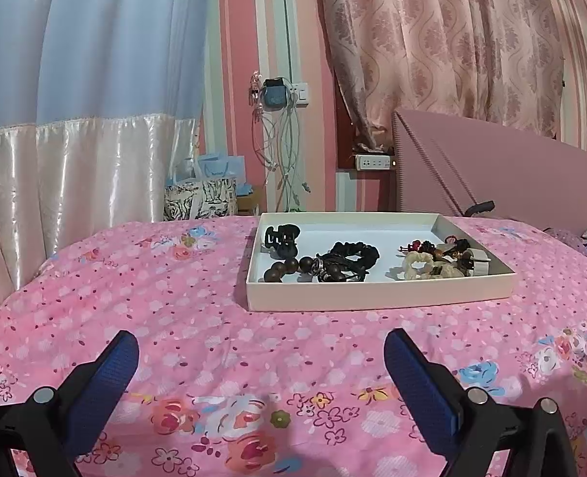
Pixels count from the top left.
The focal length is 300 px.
In this picture, how far from the camera is the bedspread at pixel (x=187, y=290)? Report lengths in cm.
32.3
In this picture, how far from the camera is point (x=486, y=128)? Report lengths in cm.
107.0
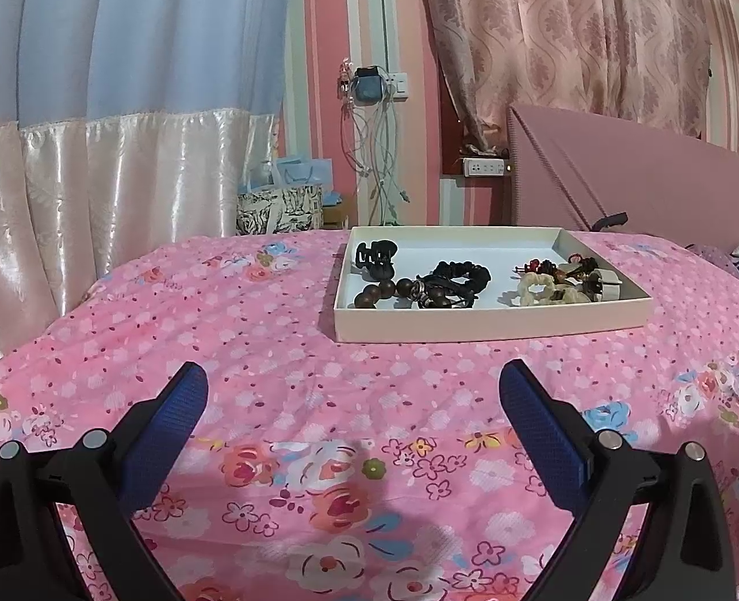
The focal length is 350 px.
In this picture, how far from the camera is the bedspread at pixel (x=265, y=360)? Report lengths in cm.
27.7
In this picture, how far from the camera is the patterned box at pixel (x=280, y=210)? Report lengths in cm.
78.4
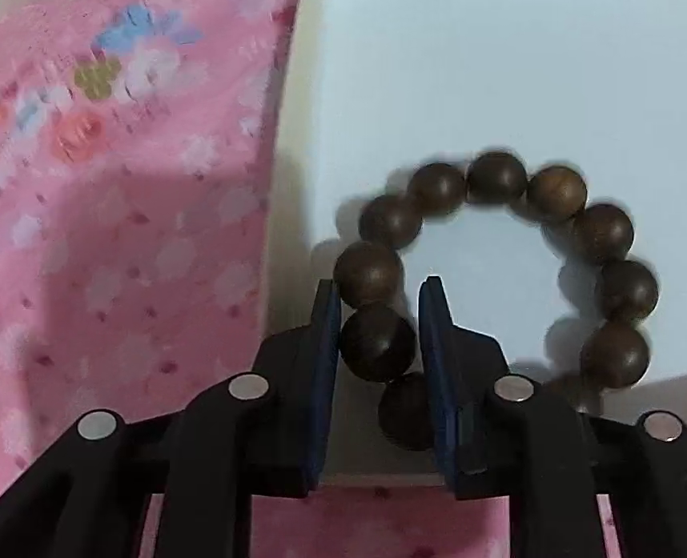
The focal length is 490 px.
In this picture, how far from the camera is point (x=3, y=460)? Report lengths in cm.
13.8
In this picture, how far from the camera is point (x=306, y=2)? Report lengths in cm.
17.4
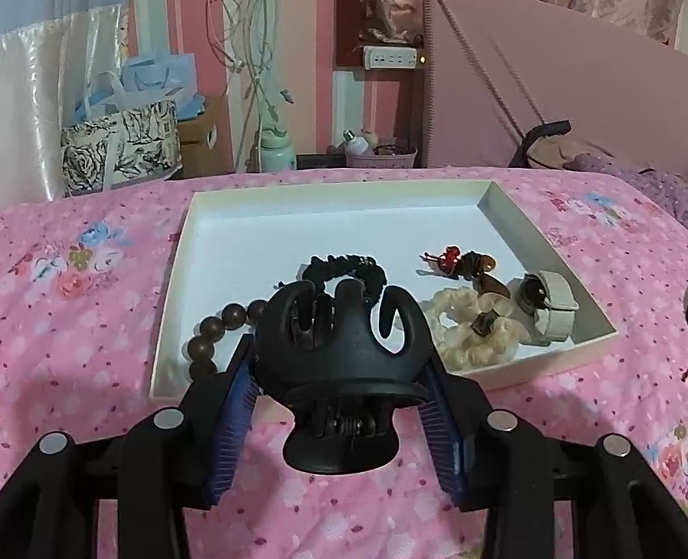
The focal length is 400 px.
In this picture, how far from the camera is the pink headboard at pixel (x=593, y=91)? Report lengths in cm.
97.2
In this picture, how far from the camera is the black scrunchie at pixel (x=344, y=267)? Report lengths in cm.
32.2
